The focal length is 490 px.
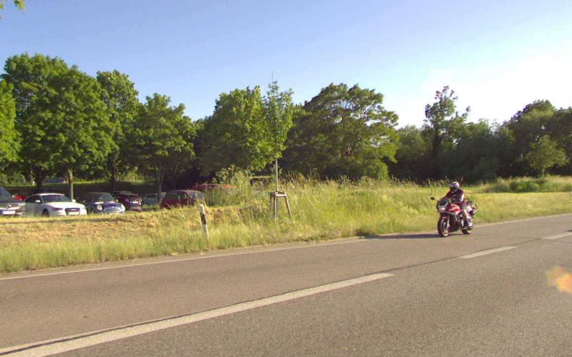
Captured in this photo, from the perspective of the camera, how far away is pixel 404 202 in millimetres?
25396

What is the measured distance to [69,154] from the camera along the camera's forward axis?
34.8 m

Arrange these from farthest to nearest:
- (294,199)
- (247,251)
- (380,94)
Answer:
1. (380,94)
2. (294,199)
3. (247,251)

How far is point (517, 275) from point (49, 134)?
3419cm

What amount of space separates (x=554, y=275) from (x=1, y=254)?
9797 mm

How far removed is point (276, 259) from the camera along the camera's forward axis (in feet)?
33.8

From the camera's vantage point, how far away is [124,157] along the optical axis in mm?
40786

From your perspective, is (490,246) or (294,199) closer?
(490,246)

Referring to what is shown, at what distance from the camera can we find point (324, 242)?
13326 mm

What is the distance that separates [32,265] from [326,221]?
1027 centimetres

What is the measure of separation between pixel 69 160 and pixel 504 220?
90.9ft

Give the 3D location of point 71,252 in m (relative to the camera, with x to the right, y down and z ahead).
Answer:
(-4.38, 1.47, 9.52)

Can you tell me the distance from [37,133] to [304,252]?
29304 millimetres

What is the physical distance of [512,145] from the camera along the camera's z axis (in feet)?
268

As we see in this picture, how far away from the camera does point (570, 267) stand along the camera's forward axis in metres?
9.94

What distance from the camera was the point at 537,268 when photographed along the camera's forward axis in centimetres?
971

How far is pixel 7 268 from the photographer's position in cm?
850

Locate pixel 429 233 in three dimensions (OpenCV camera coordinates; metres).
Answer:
(4.42, 1.67, 16.41)

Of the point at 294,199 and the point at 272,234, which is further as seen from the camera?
the point at 294,199

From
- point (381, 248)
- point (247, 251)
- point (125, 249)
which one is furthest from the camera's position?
point (381, 248)

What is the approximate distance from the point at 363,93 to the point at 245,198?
51846mm

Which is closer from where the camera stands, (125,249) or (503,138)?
(125,249)

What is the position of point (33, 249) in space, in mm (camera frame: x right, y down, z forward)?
(-5470, 1497, 10014)
